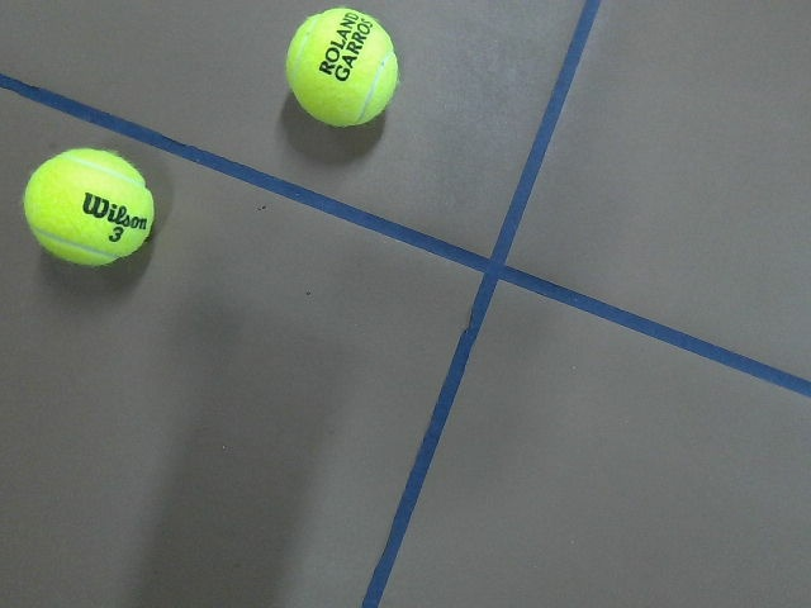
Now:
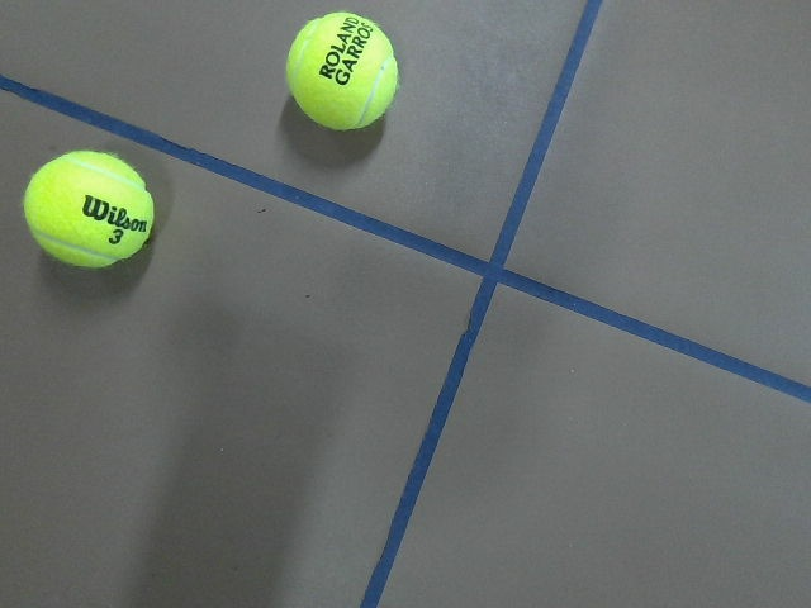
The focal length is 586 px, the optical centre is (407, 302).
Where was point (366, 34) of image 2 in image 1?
[366, 30]
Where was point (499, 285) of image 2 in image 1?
[501, 282]
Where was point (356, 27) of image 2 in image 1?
[356, 23]
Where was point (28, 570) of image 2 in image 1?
[30, 568]
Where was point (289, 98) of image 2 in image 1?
[289, 94]
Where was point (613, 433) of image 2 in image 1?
[615, 430]
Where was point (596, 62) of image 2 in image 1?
[597, 58]
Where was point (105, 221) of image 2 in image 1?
[105, 218]
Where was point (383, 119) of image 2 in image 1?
[383, 116]
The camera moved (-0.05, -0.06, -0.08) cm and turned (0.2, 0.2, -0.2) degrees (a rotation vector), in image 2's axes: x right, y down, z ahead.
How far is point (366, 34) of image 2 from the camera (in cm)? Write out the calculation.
In image 1: (366, 30)
Lens distortion: small
Without the rotation = (366, 30) rotated by (-0.2, -0.2, 0.2) degrees = (365, 32)
Parallax in y = 32 - 34 = -2 px, too small to triangulate
Depth ≈ 34.2 cm
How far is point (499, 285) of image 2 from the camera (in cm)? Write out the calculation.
In image 1: (501, 282)
Lens distortion: small
Without the rotation = (501, 282) rotated by (-0.2, -0.2, 0.2) degrees = (499, 284)
Parallax in y = 284 - 285 = -1 px, too small to triangulate
Depth ≈ 39.2 cm
